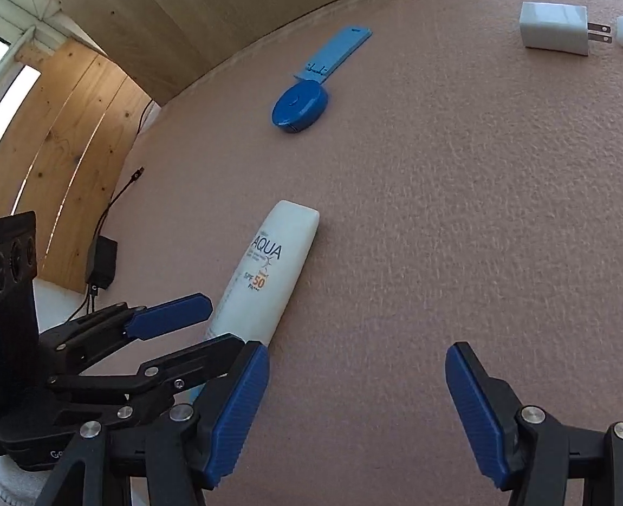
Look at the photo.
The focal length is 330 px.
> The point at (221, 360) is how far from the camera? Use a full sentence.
Measured from the camera, the point at (221, 360) is 15.3 cm away.
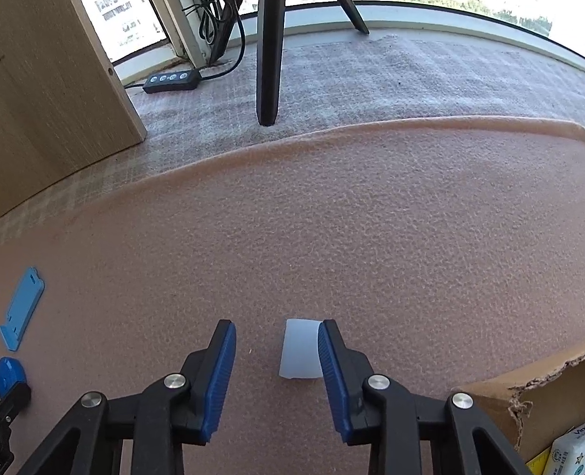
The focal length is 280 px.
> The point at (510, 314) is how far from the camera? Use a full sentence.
Measured from the camera, the point at (510, 314) is 13.1 cm away.
